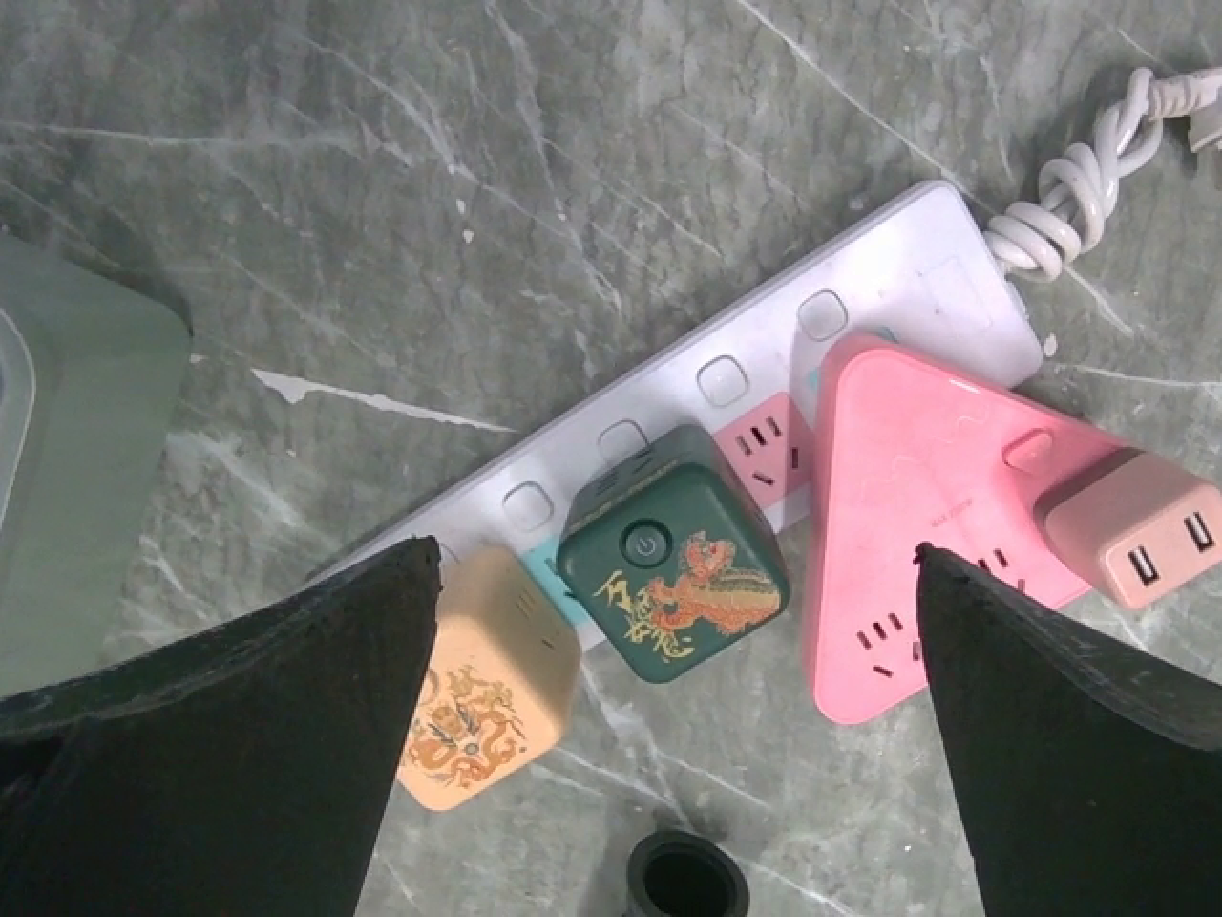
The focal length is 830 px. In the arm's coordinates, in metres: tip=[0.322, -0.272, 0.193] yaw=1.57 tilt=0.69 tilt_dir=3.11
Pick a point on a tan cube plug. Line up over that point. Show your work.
Tan cube plug: pixel (505, 660)
Where the gripper would land: (680, 452)
Gap right in the image ≈ -0.053 m
Gap up in the image ≈ -0.063 m
Image right, in the arm's axes = (cos(yaw), sin(yaw)) = (cos(1.57), sin(1.57)) = (0.001, 1.000)
Image up, in the arm's axes = (-sin(yaw), cos(yaw)) = (-1.000, 0.001)
Move = gap right × image right + gap up × image up = -0.053 × (0.001, 1.000) + (-0.063) × (-1.000, 0.001) = (0.063, -0.053) m
Goal = tip + move = (0.322, -0.272) + (0.063, -0.053) = (0.385, -0.325) m
Length of the move = √(0.063² + (-0.053)²) = 0.082 m
Lined up before moving (within 0.02 m)? 0.082 ≥ 0.02, so no
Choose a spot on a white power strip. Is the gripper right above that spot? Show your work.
White power strip: pixel (904, 281)
Where the gripper would land: (680, 452)
Gap right in the image ≈ 0.076 m
Gap up in the image ≈ 0.053 m
Image right, in the arm's axes = (cos(yaw), sin(yaw)) = (cos(1.57), sin(1.57)) = (0.001, 1.000)
Image up, in the arm's axes = (-sin(yaw), cos(yaw)) = (-1.000, 0.001)
Move = gap right × image right + gap up × image up = 0.076 × (0.001, 1.000) + 0.053 × (-1.000, 0.001) = (-0.053, 0.076) m
Goal = tip + move = (0.322, -0.272) + (-0.053, 0.076) = (0.269, -0.196) m
Length of the move = √((-0.053)² + 0.076²) = 0.093 m
Lined up (within 0.02 m)? 0.093 ≥ 0.02, so no
